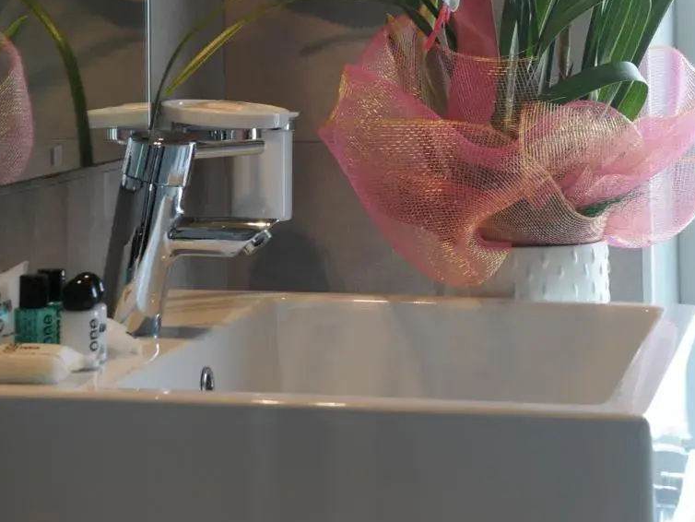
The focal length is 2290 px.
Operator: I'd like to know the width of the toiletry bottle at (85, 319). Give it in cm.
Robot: Around 3.0cm.
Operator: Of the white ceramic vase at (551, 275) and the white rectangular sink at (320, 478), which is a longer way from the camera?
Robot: The white ceramic vase.
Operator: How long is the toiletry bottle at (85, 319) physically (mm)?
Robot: Around 63mm.
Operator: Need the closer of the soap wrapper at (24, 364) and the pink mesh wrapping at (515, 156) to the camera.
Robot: The soap wrapper.
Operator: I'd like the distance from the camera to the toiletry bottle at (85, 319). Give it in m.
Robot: Around 1.522m.
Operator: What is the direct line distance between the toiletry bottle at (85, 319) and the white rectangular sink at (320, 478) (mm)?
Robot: Around 221mm.
